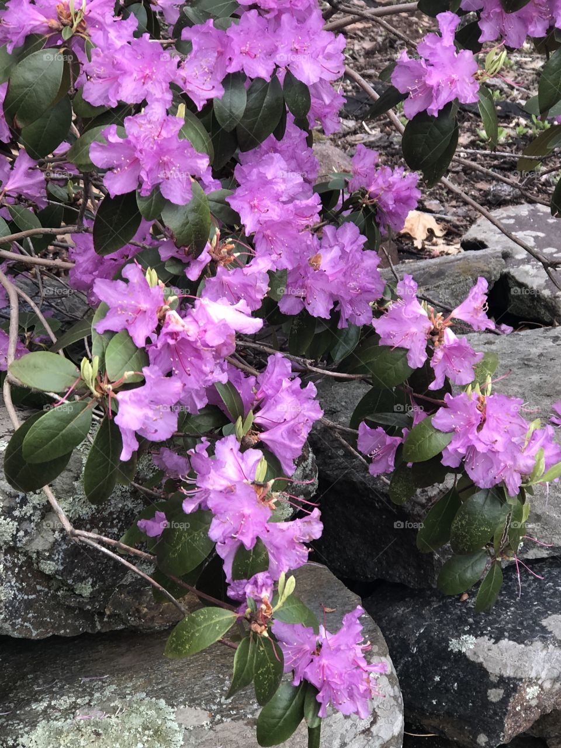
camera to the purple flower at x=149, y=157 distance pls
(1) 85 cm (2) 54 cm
1
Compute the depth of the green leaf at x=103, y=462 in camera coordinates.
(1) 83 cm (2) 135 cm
1
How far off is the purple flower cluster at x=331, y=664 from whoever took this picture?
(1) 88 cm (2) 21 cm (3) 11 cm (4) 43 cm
1
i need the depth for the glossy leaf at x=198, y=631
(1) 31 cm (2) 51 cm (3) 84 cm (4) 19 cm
3
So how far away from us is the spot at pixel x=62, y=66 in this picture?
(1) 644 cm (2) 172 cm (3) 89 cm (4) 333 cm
3
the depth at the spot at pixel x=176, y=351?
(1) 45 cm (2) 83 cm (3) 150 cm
2
